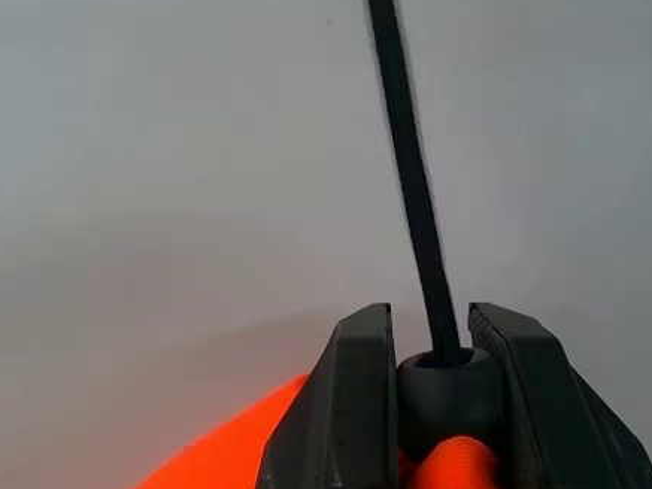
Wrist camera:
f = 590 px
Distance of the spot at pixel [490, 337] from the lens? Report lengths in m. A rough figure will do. roughly 0.08 metres
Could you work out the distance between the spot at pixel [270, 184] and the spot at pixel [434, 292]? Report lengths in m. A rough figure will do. roughly 0.05 metres
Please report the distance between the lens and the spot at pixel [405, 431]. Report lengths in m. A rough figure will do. roughly 0.07 metres
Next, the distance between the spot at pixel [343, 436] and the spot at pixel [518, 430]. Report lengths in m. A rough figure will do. roughly 0.02 metres
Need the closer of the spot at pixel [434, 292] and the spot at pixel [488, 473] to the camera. the spot at pixel [488, 473]
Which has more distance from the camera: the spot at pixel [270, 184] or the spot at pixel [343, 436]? the spot at pixel [270, 184]
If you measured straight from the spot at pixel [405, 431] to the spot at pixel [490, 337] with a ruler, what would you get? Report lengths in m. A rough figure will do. roughly 0.02 metres
